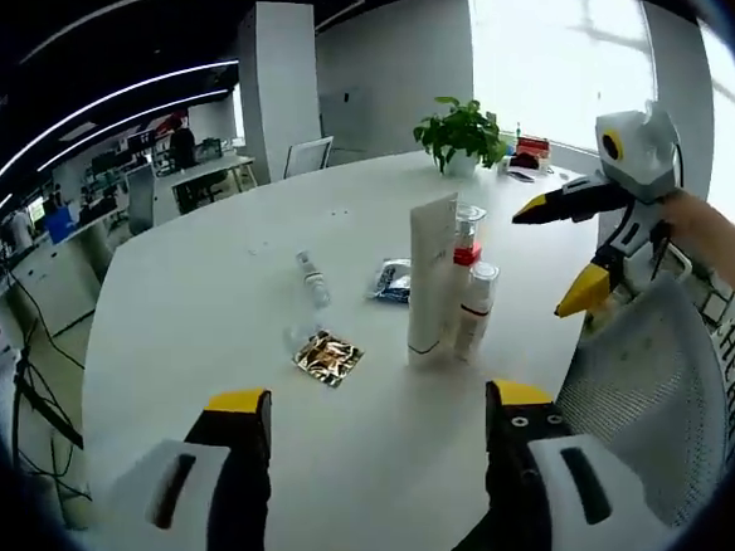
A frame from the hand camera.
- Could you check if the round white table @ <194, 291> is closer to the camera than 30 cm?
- no
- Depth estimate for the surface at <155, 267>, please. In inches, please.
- Roughly 20.5 in.
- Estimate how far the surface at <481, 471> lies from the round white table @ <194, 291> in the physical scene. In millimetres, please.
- It's about 522 mm.
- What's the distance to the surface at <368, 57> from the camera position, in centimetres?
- Depth: 237.3 cm.
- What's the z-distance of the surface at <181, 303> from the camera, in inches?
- 15.7 in.
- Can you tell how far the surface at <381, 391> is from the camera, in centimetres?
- Approximately 26.4 cm.
